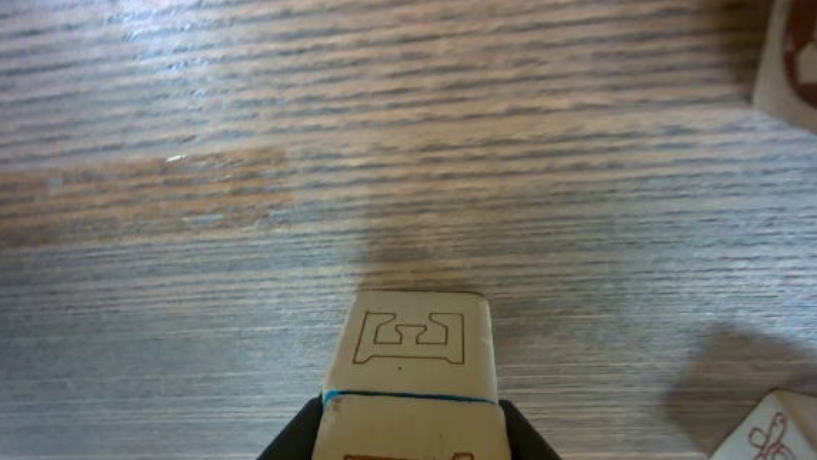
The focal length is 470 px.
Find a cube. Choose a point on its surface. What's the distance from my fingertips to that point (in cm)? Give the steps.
Where the fingertips would meet: at (411, 422), depth ≈ 9.5 cm
Cube: at (412, 453), depth ≈ 6.7 cm
Forward = object depth - fingertip depth = 6.7 - 9.5 = -2.8 cm
Right of the fingertips ≈ 0.0 cm
Down from the fingertips ≈ -0.5 cm
Total distance = √(forward² + right² + down²) = √((-2.8)² + 0.0² + (-0.5)²) = 2.8 cm
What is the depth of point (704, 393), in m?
0.114
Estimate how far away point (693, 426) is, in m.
0.120
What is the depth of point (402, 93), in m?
0.083
